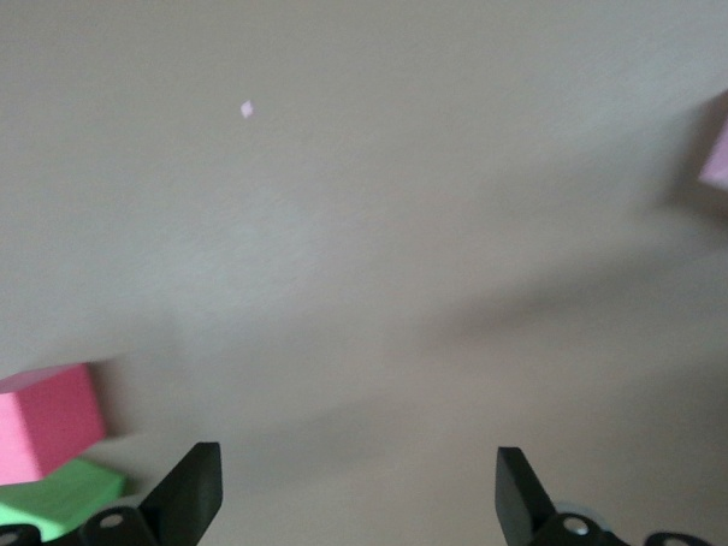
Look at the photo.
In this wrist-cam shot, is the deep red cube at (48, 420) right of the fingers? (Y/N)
N
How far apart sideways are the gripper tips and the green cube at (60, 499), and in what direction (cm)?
left: 21.8cm
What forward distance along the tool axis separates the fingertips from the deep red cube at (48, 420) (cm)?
14.3cm
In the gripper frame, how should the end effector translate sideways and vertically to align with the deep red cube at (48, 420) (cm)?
left: 21.8cm, then down: 3.5cm
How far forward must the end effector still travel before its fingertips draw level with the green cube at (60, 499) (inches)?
5.9in
